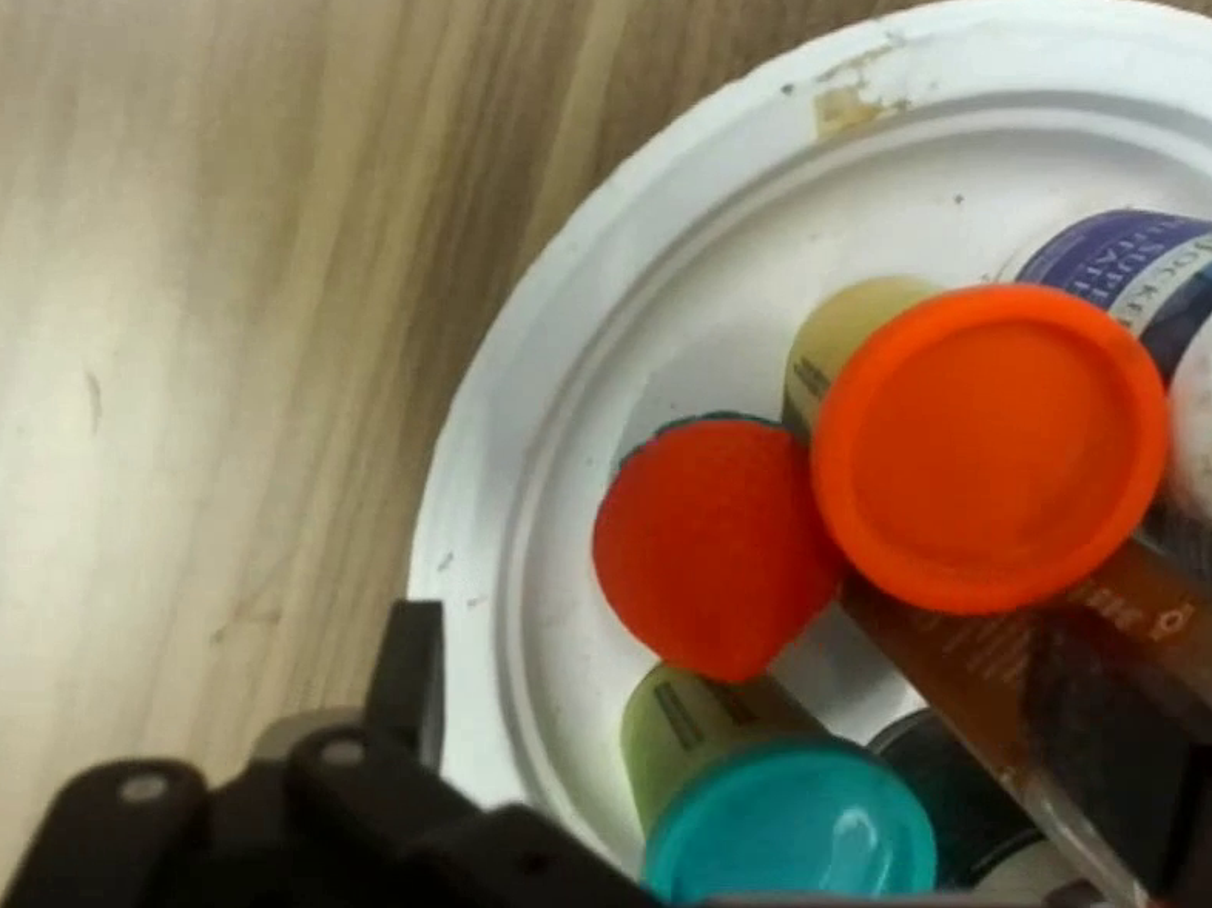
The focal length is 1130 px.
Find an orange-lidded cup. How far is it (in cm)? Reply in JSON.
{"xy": [992, 450], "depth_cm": 16.9}
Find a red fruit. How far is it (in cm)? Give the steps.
Location: (717, 544)
Opposite edges: (629, 455), (805, 624)
Size in pixels = sqrt((805 - 629)**2 + (624 - 455)**2) = 244 px
Actual size ~ 4.3 cm
Depth = focal length * actual size / size in pixels = 1130 * 4.3 / 244 = 19.9 cm
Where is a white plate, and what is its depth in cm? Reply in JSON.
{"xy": [892, 205], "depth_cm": 20.9}
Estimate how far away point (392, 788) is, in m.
0.110
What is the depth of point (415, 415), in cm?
21.4
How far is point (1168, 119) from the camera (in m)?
0.196
